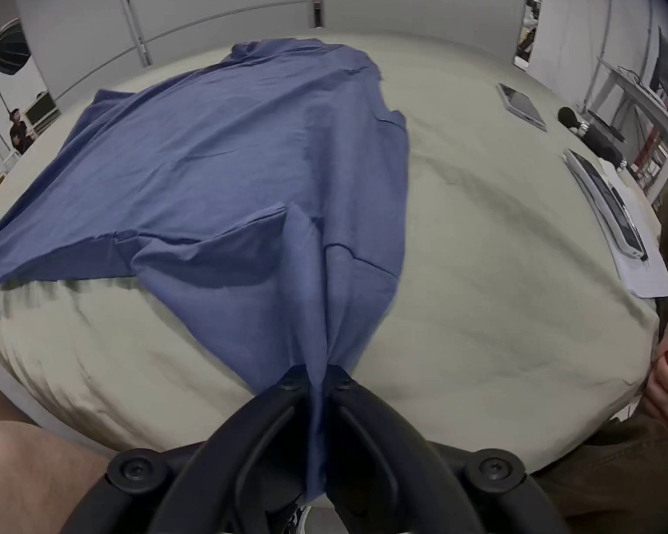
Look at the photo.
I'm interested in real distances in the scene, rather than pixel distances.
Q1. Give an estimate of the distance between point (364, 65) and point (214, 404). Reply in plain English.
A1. Going straight from point (364, 65) to point (214, 404) covers 42.7 cm.

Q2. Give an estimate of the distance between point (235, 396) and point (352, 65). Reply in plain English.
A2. Going straight from point (235, 396) to point (352, 65) covers 40.7 cm.

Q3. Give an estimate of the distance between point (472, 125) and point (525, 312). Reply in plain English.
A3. Going straight from point (472, 125) to point (525, 312) covers 22.1 cm.

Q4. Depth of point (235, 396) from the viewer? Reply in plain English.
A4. The depth of point (235, 396) is 10.5 cm.

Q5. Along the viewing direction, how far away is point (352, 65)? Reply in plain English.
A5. Along the camera's viewing axis, point (352, 65) is 28.4 cm out.

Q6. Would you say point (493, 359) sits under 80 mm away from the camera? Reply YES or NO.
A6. NO.

